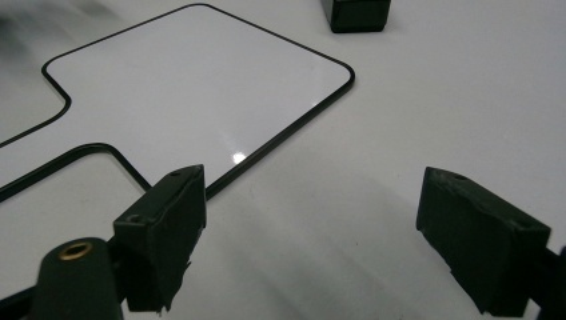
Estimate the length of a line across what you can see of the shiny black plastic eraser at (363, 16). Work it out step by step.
Physical size ≈ 5.1 cm
Opposite edges: (327, 16), (387, 16)
Size in the image = 387 − 327 = 60 px
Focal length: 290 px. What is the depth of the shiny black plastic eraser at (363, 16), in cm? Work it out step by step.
Depth = focal length × physical size / size in the image = 290 × 5.1 / 60 = 24.6 cm
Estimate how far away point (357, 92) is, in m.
0.204
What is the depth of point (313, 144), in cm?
17.4
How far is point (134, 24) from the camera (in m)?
0.286
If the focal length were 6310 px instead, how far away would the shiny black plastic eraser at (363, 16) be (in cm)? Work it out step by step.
Depth = focal length × physical size / size in the image = 6310 × 5.1 / 60 = 536.3 cm
